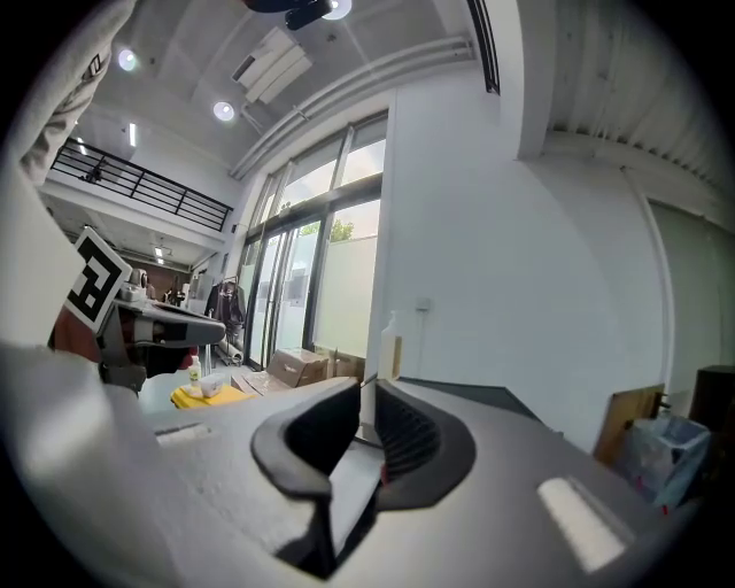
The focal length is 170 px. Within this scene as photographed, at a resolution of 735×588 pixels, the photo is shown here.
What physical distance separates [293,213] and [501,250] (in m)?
2.62

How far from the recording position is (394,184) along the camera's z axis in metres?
1.36

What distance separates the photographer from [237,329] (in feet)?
7.95

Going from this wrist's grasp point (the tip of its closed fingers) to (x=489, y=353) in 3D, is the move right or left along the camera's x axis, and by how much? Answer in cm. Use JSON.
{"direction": "right", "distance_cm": 68.3}

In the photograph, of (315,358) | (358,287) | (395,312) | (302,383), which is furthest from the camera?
(358,287)

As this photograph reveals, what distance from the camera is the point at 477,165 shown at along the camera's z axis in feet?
3.35

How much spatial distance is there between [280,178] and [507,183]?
156.18 inches

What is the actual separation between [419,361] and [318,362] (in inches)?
34.28

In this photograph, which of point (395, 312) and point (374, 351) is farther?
point (374, 351)

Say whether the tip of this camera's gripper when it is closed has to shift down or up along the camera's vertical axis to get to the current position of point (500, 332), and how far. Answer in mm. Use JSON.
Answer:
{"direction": "down", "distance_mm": 162}

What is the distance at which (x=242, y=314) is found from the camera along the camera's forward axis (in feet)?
8.41

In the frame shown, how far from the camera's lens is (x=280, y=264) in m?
2.40

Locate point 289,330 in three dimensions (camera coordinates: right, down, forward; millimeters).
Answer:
(-1029, 473, 2137)

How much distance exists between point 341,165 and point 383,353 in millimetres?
2732

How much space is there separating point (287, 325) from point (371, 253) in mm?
1453

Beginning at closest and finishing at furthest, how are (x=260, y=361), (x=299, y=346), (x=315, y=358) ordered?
(x=315, y=358), (x=299, y=346), (x=260, y=361)

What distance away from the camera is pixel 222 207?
3612 millimetres

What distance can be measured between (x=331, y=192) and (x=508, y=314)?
2.29 meters

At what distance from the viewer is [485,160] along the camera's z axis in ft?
3.26

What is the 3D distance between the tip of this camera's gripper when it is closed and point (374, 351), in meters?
1.11

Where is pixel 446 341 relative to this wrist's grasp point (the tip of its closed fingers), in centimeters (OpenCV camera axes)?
(46.8, 23.1, 86.4)

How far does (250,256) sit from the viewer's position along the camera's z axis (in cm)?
317.2

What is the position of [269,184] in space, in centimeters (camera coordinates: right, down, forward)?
(-247.7, -273.5, 357.3)

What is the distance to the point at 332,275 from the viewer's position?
1923 mm

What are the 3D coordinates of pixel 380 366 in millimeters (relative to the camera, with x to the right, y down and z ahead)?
(49, 300, 685)

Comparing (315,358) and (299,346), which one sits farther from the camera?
(299,346)
